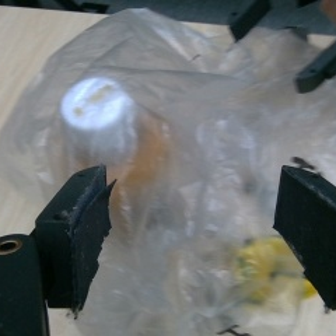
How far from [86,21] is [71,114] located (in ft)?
1.167

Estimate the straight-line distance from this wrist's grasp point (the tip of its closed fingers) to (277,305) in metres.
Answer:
0.128

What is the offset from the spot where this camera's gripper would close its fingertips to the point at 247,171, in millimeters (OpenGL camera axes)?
(56, 5, -136)

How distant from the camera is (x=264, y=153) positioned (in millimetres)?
255

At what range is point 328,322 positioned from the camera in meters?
0.230

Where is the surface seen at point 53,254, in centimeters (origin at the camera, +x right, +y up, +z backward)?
(-2.6, -2.0, -6.9)

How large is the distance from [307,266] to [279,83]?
23.9 centimetres

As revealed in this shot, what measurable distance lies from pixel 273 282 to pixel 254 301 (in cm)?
1.9

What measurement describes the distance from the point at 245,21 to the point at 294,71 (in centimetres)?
8.5

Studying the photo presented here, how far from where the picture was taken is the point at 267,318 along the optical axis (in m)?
0.189

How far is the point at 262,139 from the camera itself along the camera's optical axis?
0.852 feet

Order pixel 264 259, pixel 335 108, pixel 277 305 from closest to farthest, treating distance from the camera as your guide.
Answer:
pixel 277 305 < pixel 264 259 < pixel 335 108

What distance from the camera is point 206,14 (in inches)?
49.29

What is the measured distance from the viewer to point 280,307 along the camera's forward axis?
0.629 feet

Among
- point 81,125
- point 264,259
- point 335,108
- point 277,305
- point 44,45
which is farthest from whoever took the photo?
point 44,45

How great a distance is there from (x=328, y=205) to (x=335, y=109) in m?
0.232

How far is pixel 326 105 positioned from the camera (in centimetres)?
27.4

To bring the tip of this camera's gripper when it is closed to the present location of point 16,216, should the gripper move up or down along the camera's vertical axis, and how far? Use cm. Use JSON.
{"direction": "down", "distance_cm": 3.8}

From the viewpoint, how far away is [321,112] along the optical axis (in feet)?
0.883

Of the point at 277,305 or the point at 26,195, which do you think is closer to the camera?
the point at 277,305

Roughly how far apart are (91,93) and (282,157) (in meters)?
0.174

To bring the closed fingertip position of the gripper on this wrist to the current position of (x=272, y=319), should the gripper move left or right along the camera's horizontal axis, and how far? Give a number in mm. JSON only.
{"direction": "right", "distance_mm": 55}

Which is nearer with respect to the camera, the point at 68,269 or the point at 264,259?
the point at 68,269

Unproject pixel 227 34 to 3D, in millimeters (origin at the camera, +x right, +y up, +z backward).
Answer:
(76, 170, -386)

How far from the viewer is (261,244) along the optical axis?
23.1cm

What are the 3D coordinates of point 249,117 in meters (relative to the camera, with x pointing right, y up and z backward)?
(0.072, 0.045, -0.268)
